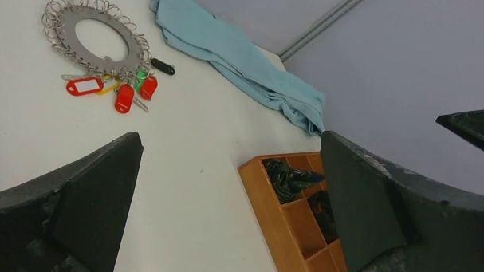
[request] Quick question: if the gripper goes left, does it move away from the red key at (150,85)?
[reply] no
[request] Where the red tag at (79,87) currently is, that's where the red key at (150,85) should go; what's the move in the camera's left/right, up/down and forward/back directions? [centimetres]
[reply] left by 6.7 cm, then down by 0.5 cm, then back by 9.1 cm
